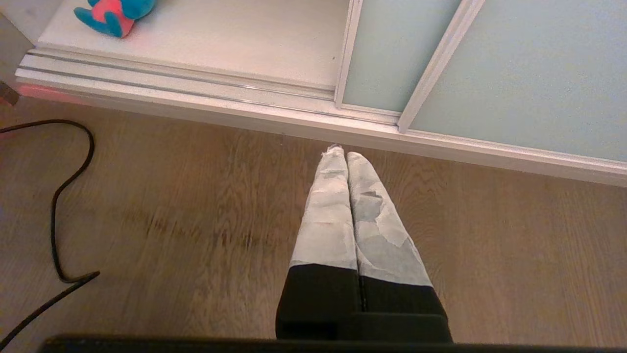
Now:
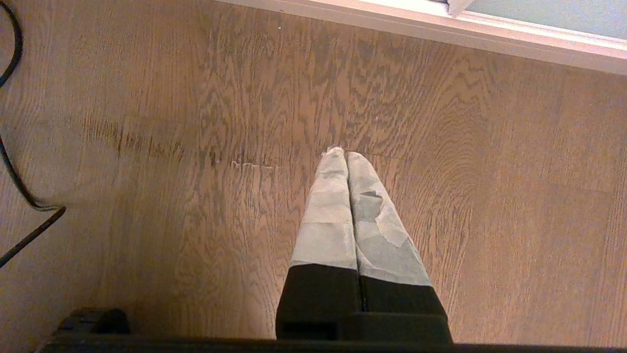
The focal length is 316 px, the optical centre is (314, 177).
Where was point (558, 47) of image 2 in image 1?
[481, 153]
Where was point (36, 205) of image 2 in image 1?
[65, 278]
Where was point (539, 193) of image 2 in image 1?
[498, 265]
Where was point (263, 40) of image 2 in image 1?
[269, 152]
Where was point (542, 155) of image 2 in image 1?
[493, 233]
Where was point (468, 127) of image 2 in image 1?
[428, 212]
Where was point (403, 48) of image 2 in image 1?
[372, 157]
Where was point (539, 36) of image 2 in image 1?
[464, 145]
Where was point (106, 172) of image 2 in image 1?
[132, 251]
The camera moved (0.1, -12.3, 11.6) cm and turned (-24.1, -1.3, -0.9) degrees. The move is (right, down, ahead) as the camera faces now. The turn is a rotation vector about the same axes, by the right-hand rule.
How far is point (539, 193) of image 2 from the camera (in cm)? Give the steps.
Same point in image 1: (498, 265)
Lens distortion: small
Without the rotation = (498, 265) rotated by (24.1, 1.3, 0.9) degrees = (502, 133)
Shift in y = 133 - 193 = -60 px
Pixels from centre = 133 - 177 = -44 px
Depth = (focal length × move down - pixels from centre × move ahead) / shift = (316 × (-12.3) - (-44) × 11.6) / (-60) = (-3886.8 - (-510.4)) / (-60) = -3376.4 / (-60) = 56.3 cm
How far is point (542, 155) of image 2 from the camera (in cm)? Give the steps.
Same point in image 1: (493, 233)
Lens distortion: small
Without the rotation = (493, 233) rotated by (24.1, 1.3, 0.9) degrees = (505, 101)
Shift in y = 101 - 155 = -54 px
Pixels from centre = 101 - 177 = -76 px
Depth = (focal length × move down - pixels from centre × move ahead) / shift = (316 × (-12.3) - (-76) × 11.6) / (-54) = (-3886.8 - (-881.6)) / (-54) = -3005.2 / (-54) = 55.7 cm
